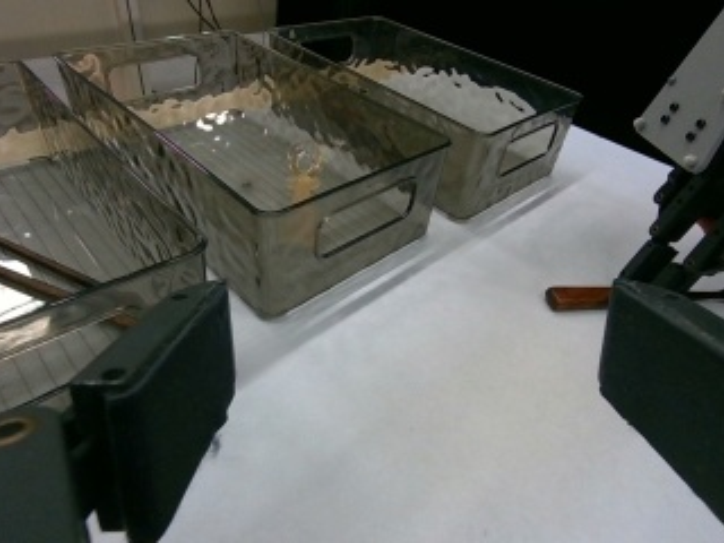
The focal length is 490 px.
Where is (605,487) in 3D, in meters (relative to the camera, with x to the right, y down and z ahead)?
(0.116, 0.103, 0.229)

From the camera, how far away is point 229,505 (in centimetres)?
20.8

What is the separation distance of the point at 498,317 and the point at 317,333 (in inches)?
4.57

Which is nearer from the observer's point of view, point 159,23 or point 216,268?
point 216,268

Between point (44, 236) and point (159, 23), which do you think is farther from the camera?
point (159, 23)

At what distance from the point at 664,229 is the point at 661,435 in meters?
0.279

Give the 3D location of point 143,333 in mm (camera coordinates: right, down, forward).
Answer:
(-33, 9, 76)

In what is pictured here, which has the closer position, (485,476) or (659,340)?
(659,340)

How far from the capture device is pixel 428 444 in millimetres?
238

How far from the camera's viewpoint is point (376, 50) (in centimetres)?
57.4

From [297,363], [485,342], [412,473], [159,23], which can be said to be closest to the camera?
[412,473]

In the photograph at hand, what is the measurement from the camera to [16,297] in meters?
0.279

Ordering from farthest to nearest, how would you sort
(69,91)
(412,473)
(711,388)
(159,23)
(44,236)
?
(159,23) → (69,91) → (44,236) → (412,473) → (711,388)

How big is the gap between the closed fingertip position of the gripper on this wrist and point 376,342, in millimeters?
175

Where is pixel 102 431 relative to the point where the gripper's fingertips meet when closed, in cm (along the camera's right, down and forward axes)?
(-4.7, 1.3, -4.9)

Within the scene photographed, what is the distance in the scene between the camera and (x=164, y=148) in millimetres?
288

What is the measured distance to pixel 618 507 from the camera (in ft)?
0.727

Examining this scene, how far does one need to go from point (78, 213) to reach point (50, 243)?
34 mm

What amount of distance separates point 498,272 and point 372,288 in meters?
0.095

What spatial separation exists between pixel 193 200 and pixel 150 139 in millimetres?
48

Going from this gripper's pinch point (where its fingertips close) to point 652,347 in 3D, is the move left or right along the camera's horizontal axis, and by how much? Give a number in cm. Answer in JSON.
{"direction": "right", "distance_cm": 3.6}

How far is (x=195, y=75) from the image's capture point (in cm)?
44.9

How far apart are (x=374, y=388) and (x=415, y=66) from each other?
409 mm

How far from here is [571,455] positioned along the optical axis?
0.240m

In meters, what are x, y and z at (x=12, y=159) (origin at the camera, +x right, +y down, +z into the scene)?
(-0.264, -0.085, 0.379)

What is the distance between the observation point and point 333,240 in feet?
1.144

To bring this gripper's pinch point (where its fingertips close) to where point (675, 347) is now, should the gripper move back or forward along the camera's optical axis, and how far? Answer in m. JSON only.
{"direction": "back", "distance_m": 0.036}
